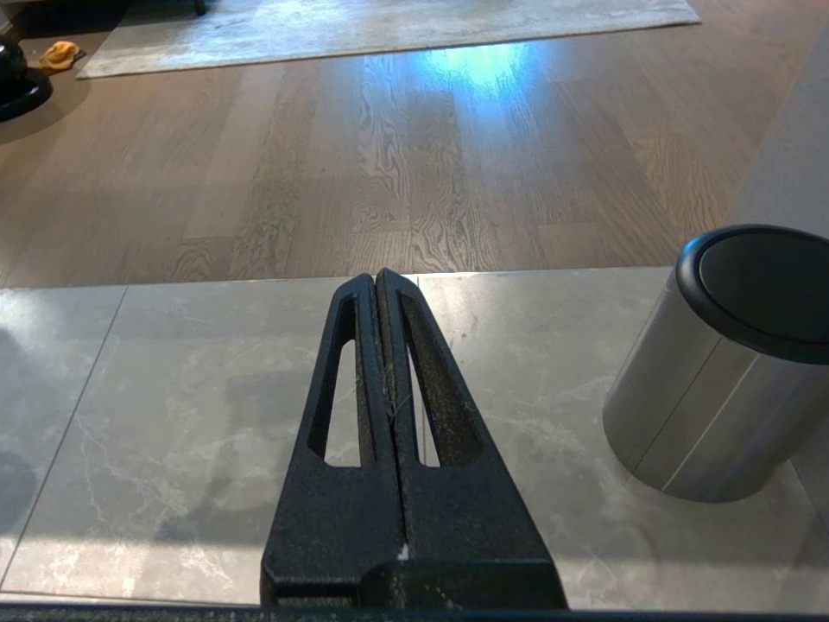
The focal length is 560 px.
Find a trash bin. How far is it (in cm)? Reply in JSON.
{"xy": [756, 348], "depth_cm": 53.8}
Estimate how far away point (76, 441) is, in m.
0.894
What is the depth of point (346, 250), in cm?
111.9
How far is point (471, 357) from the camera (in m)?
0.911
